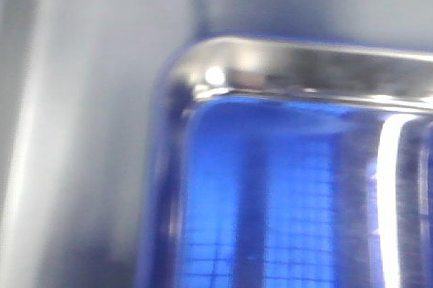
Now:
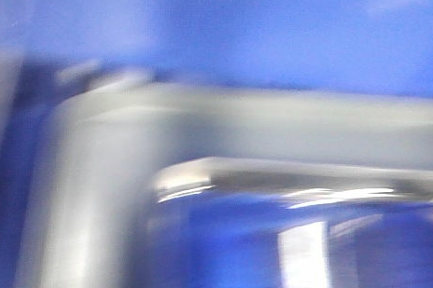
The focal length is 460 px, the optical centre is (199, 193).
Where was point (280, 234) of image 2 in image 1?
[375, 166]
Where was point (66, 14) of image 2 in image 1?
out of view
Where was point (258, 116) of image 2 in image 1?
out of view
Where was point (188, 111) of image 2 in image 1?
out of view
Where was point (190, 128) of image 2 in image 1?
out of view
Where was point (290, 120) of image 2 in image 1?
out of view
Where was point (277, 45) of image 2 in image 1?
out of view
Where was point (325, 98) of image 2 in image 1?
out of view
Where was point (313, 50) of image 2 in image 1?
out of view
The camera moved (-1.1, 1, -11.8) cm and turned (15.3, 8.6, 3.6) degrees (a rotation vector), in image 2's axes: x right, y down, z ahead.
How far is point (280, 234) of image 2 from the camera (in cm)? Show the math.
Match in image 1: (375, 166)
Lens distortion: small
Without the rotation = (375, 166) rotated by (-15.3, -8.6, -3.6) degrees = (303, 280)
Parallax in y = 280 − 234 = 46 px
Pixels from centre = 280 − 193 = 87 px
Depth = (focal length × move down − pixels from centre × move ahead) ÷ parallax = (460 × 1 − 87 × (-11.8)) ÷ 46 = (460 − (-1026.6)) ÷ 46 = 1486.6 ÷ 46 = 32.3 cm
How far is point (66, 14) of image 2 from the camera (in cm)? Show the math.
Match in image 1: out of view, so can't triangulate
Estimated depth ≈ 28.8 cm
